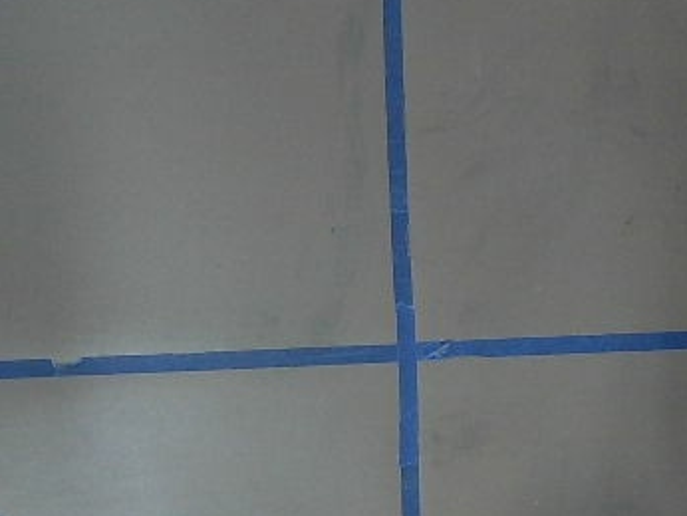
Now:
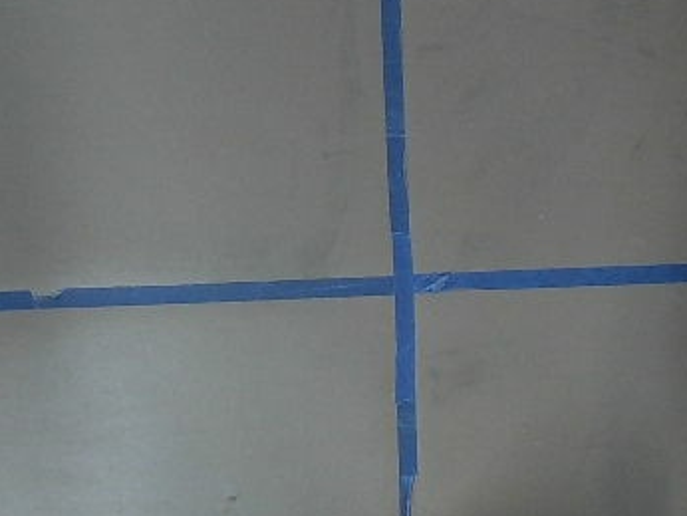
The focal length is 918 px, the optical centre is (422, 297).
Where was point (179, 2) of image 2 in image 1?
[195, 87]
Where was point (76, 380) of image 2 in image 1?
[93, 444]
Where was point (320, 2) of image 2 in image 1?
[328, 87]
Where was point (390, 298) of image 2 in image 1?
[394, 365]
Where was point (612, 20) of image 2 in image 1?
[604, 102]
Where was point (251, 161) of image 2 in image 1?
[262, 236]
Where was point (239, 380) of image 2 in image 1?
[249, 444]
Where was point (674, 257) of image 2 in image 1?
[665, 325]
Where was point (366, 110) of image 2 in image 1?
[371, 187]
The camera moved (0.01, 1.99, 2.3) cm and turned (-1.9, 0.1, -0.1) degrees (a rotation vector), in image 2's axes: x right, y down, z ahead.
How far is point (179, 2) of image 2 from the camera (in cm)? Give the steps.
Match in image 1: (195, 87)
Lens distortion: small
Without the rotation = (195, 87) rotated by (1.9, -0.1, 0.1) degrees = (192, 54)
Shift in y = 54 - 2 = 52 px
Pixels from centre = 54 - 297 = -243 px
Depth = (focal length * move down - pixels from centre * move ahead) / shift = (918 * 1.99 - (-243) * 2.3) / 52 = (1826.82 - (-558.9)) / 52 = 2385.72 / 52 = 45.9 cm
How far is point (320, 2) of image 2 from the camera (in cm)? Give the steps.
Match in image 1: (328, 87)
Lens distortion: small
Without the rotation = (328, 87) rotated by (1.9, -0.1, 0.1) degrees = (326, 54)
Shift in y = 54 - 2 = 52 px
Pixels from centre = 54 - 297 = -243 px
Depth = (focal length * move down - pixels from centre * move ahead) / shift = (918 * 1.99 - (-243) * 2.3) / 52 = (1826.82 - (-558.9)) / 52 = 2385.72 / 52 = 45.9 cm
